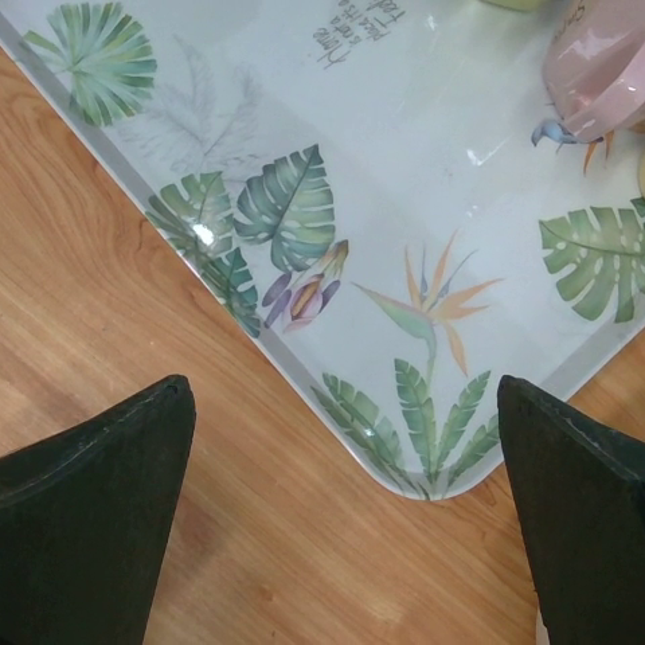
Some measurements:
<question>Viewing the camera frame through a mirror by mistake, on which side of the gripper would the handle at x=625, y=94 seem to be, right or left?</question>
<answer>Left</answer>
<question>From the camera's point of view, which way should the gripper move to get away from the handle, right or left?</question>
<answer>Left</answer>
